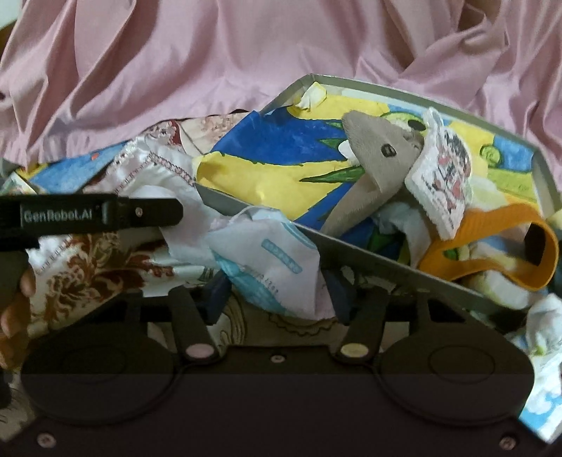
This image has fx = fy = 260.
> Please give distance of the point at 189,326 from the point at 257,149.
A: 11.8 cm
B: 52.0 cm
C: 109.2 cm
D: 24.7 cm
D
> Identify the one closer to the camera: the point at 283,401 or the point at 189,326.
A: the point at 283,401
B: the point at 189,326
A
> Check whether the distance from the camera to the point at 443,328 is below 3 cm.
A: No
B: Yes
A
> which is deeper the point at 345,393 or the point at 174,297
A: the point at 174,297
B: the point at 345,393
A
